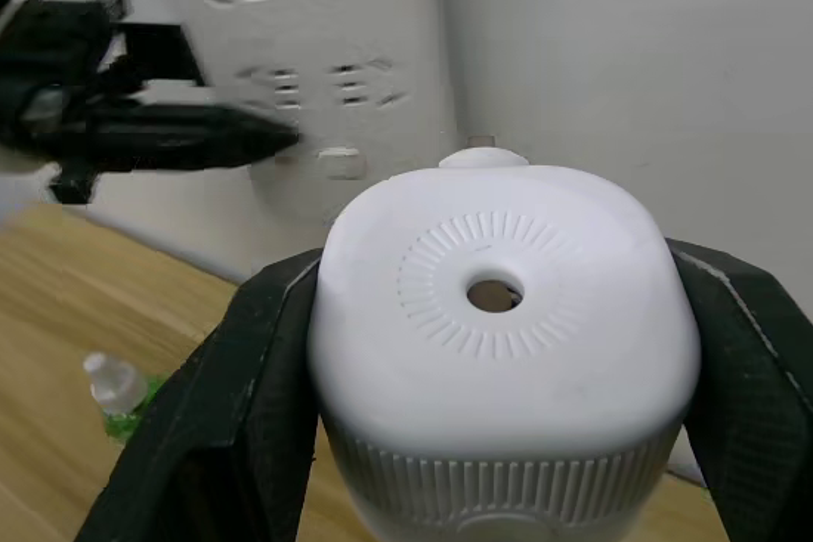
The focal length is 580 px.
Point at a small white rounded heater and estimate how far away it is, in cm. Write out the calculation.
Location: (504, 344)
Edge pixels: (311, 352), (698, 352)
Size in the image = 698 - 311 = 387 px
Real size: about 5.1 cm
Depth = focal length * real size / size in the image = 580 * 5.1 / 387 = 7.6 cm
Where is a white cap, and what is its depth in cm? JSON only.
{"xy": [120, 387], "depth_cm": 33.6}
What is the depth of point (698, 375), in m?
0.076
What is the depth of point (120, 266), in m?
0.491
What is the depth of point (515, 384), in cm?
7.0
